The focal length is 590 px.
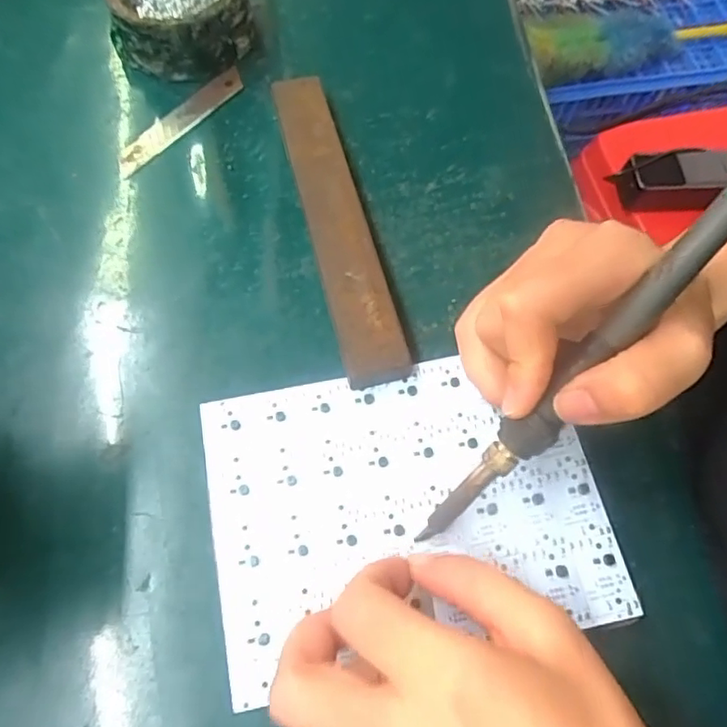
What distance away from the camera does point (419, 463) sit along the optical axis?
0.27 metres

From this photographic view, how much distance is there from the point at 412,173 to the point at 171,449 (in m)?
0.20

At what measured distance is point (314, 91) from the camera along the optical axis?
1.119 feet

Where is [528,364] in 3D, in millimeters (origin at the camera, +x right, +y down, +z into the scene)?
(59, 0, 211)

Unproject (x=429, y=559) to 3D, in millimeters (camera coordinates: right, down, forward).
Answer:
(25, 76, 230)

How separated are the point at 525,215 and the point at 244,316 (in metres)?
0.17

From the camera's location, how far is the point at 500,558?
0.26 meters

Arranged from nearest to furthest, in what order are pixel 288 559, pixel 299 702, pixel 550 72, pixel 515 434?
pixel 299 702, pixel 515 434, pixel 288 559, pixel 550 72

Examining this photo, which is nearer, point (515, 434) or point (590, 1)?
point (515, 434)

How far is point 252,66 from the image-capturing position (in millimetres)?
368

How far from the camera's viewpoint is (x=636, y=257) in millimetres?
206

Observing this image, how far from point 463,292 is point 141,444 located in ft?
0.59

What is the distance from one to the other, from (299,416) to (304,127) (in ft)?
0.55

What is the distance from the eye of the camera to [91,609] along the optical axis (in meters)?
0.25

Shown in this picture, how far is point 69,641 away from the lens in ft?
0.82

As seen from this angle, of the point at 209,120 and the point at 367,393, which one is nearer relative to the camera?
the point at 367,393

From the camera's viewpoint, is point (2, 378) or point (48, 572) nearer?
point (48, 572)

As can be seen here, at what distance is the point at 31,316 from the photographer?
29.7cm

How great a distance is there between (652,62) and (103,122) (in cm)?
80.2

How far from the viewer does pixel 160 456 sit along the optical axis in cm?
27.8

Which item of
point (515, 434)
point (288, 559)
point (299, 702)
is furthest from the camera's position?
point (288, 559)

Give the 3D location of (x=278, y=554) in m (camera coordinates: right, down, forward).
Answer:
(-0.036, 0.081, 0.252)

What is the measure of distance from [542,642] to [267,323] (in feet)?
0.62
